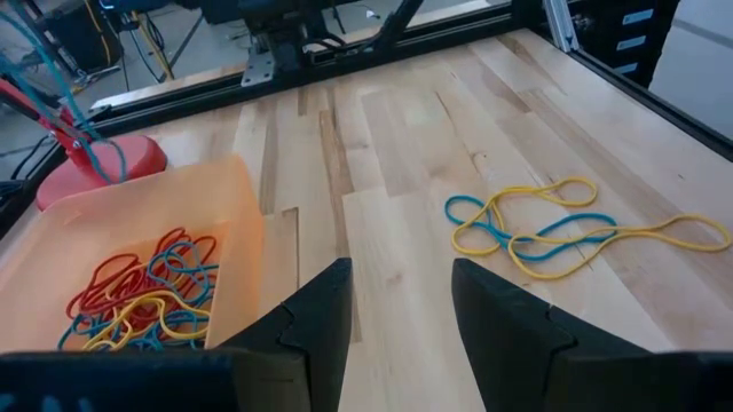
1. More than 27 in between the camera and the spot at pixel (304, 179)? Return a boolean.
false
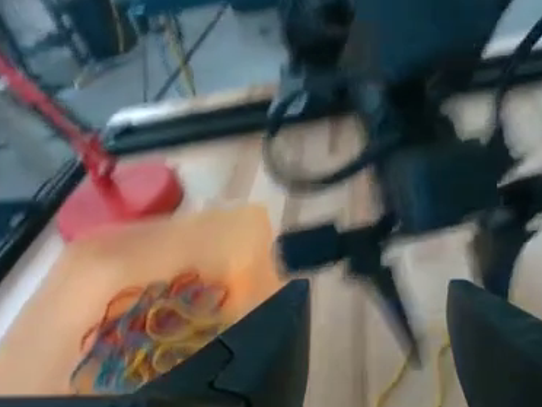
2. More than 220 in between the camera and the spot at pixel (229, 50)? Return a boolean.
false
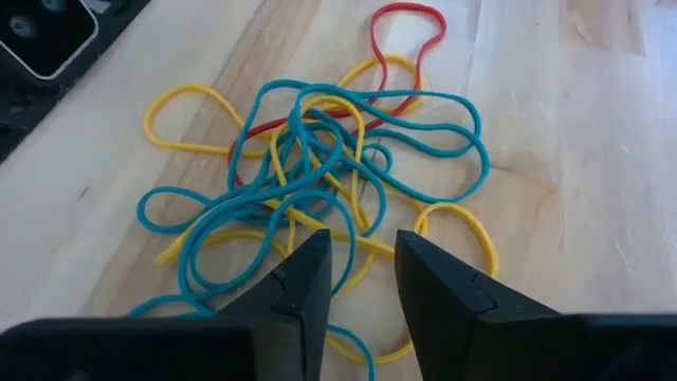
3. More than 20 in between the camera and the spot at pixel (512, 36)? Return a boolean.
false
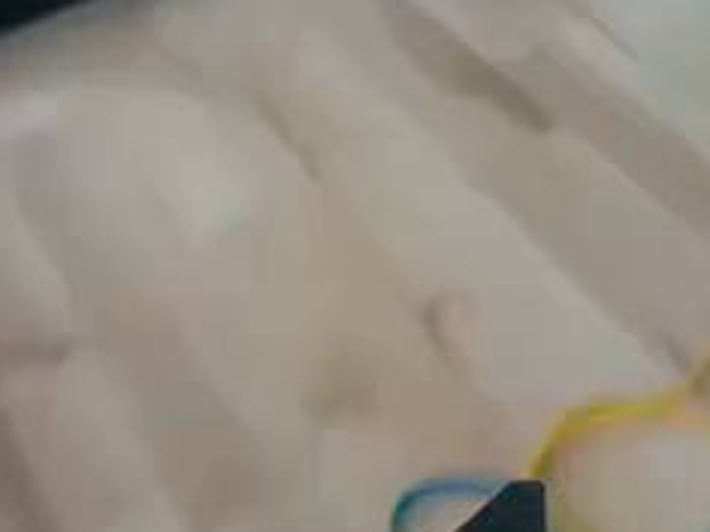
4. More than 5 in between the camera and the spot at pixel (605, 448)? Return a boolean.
true
